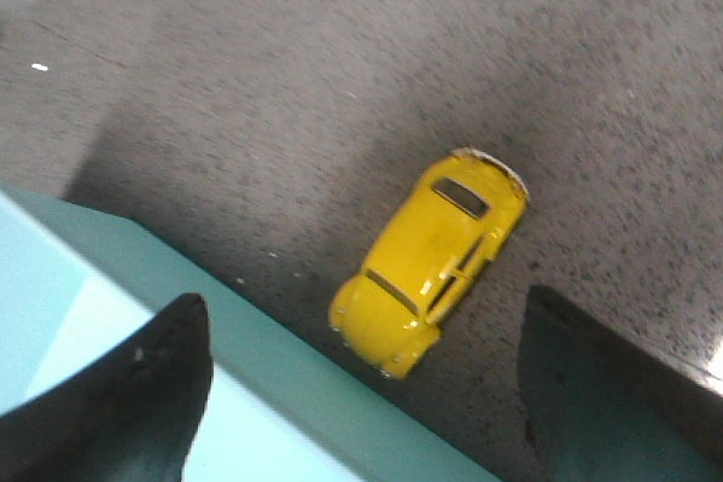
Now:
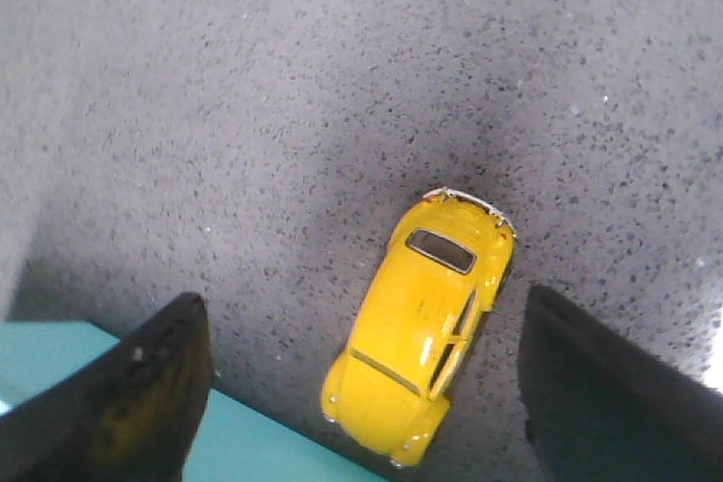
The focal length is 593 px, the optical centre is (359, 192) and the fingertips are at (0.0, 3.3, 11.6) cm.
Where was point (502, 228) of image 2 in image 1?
[517, 191]
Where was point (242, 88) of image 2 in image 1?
[307, 39]
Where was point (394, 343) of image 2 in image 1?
[402, 270]
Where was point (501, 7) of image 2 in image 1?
[553, 1]
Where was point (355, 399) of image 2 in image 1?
[360, 314]
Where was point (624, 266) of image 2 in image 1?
[618, 239]
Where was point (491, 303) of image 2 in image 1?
[494, 254]
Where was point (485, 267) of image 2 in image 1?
[496, 219]
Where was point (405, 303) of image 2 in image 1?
[418, 238]
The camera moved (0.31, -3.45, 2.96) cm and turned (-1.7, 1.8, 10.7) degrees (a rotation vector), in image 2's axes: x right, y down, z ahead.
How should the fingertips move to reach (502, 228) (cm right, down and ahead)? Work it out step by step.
In image 1: (517, 191)
Lens distortion: small
Corrected for the turn = (517, 191) rotated by (1.7, -1.8, -10.7) degrees = (493, 146)
Shift in y = 146 - 228 = -82 px
Pixels from centre = 146 - 192 = -46 px
Depth = (focal length * move down - pixels from centre * move ahead) / shift = (593 * (-3.45) - (-46) * 2.96) / (-82) = (-2045.85 - (-136.16)) / (-82) = -1909.69 / (-82) = 23.3 cm
Right of the camera = (x - centre x) * depth / focal length = (502 - 359) * 23.3 / 593 = 5.6 cm
Down from the camera = (y - centre y) * depth / focal length = (228 - 192) * 23.3 / 593 = 1.4 cm
From the fingertips = (right, down, depth) - fingertips = (5.6, 1.4, 23.3) - (0.0, 3.3, 11.6) = (5.6, -1.9, 11.7) cm
Would the fingertips close on that exact spot? no
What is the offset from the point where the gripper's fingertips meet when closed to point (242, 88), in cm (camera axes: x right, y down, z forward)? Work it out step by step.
In image 1: (307, 39)
Lens distortion: small
Corrected for the turn = (307, 39) rotated by (1.7, -1.8, -10.7) degrees = (258, 34)
Shift in y = 34 - 88 = -54 px
Pixels from centre = 34 - 192 = -158 px
Depth = (focal length * move down - pixels from centre * move ahead) / shift = (593 * (-3.45) - (-158) * 2.96) / (-54) = (-2045.85 - (-467.68)) / (-54) = -1578.17 / (-54) = 29.2 cm
Right of the camera = (x - centre x) * depth / focal length = (242 - 359) * 29.2 / 593 = -5.8 cm
Down from the camera = (y - centre y) * depth / focal length = (88 - 192) * 29.2 / 593 = -5.1 cm
From the fingertips = (right, down, depth) - fingertips = (-5.8, -5.1, 29.2) - (0.0, 3.3, 11.6) = (-5.8, -8.4, 17.6) cm
Would the fingertips close on that exact spot? no
